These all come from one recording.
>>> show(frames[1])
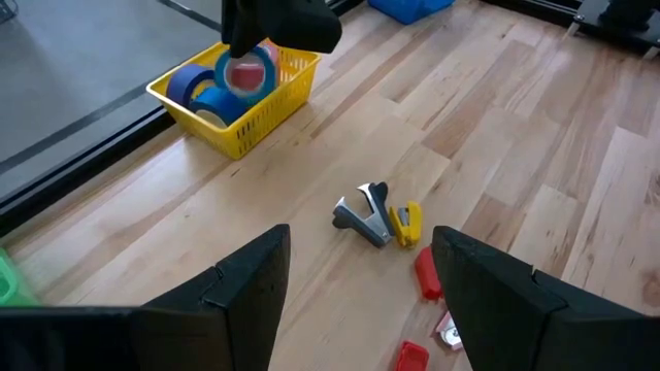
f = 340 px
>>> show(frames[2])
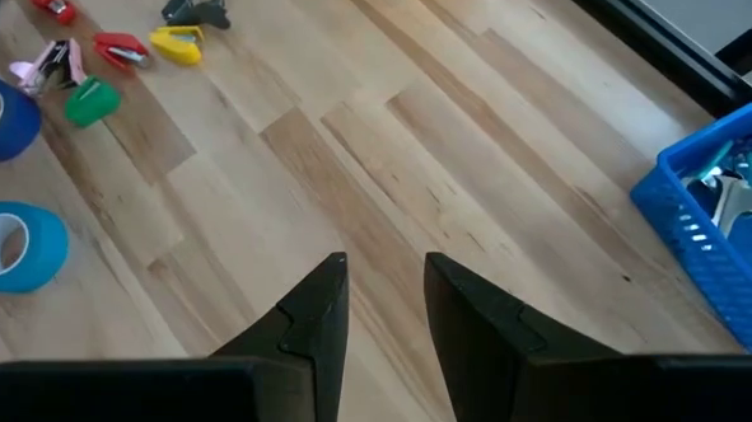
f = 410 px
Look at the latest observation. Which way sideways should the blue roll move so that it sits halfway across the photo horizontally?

right

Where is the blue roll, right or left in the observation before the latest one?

left

